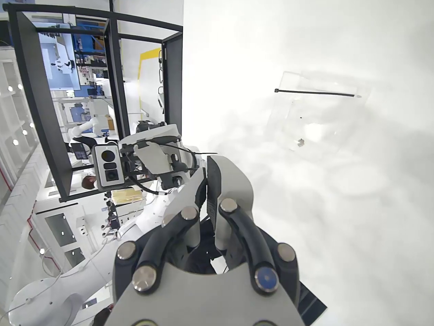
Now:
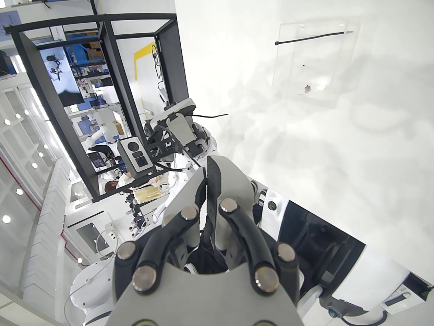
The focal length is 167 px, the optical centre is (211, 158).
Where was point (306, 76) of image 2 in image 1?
[301, 129]
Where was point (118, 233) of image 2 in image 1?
[89, 229]
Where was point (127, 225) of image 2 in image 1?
[100, 223]
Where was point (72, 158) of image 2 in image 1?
[45, 150]
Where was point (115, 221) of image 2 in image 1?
[88, 216]
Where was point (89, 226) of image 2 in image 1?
[59, 216]
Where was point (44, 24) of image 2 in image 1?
[48, 9]
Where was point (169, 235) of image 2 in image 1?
on the gripper
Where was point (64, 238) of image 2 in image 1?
[30, 224]
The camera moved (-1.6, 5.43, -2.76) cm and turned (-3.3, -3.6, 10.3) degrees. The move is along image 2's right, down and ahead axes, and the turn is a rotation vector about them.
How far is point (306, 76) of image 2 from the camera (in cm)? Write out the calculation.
Same point in image 1: (301, 129)
Lens distortion: too large to triangulate
Depth: about 26.1 cm
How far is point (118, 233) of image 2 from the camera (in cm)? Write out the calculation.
Same point in image 1: (89, 229)
Lens distortion: small
With the camera's turn undone = (89, 229) rotated by (3.3, 3.6, -10.3) degrees = (120, 234)
Parallax in x = 120 - 118 = 2 px, too small to triangulate
Depth: about 445.9 cm
